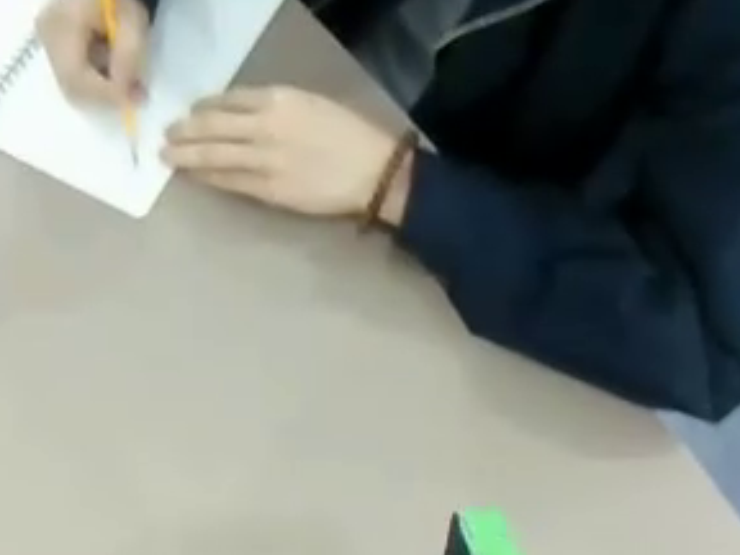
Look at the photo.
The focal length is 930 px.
Depth estimate for the spot at pixel (116, 39), please.
A) 95.0 centimeters B) 157.6 centimeters C) 57.3 centimeters D) 34.5 centimeters
C) 57.3 centimeters
I want to know how far the spot at pixel (551, 60) is from the camera.
A) 96.0 centimeters B) 163.8 centimeters C) 279.3 centimeters D) 56.3 centimeters
D) 56.3 centimeters
does the spot at pixel (605, 484) sit further than 89 centimeters away from the lens
A) Yes B) No
B) No
how far the spot at pixel (605, 484) from the spot at pixel (551, 60)
A) 26.2 centimeters B) 13.7 centimeters
A) 26.2 centimeters
In this picture, how far from the camera is the spot at pixel (733, 533)?
A) 97.2 centimeters B) 55.4 centimeters
B) 55.4 centimeters
